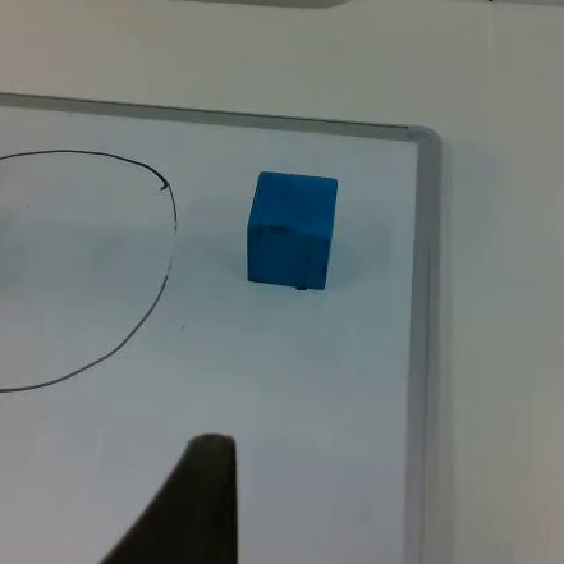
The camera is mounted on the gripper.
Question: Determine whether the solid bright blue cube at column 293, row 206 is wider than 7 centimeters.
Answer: no

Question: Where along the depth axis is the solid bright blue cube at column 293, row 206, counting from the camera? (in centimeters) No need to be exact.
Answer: 46 centimeters.

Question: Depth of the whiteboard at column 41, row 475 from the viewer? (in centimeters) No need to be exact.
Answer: Maybe 41 centimeters.

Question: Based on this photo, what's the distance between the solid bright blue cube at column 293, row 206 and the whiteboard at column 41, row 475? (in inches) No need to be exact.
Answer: roughly 8 inches

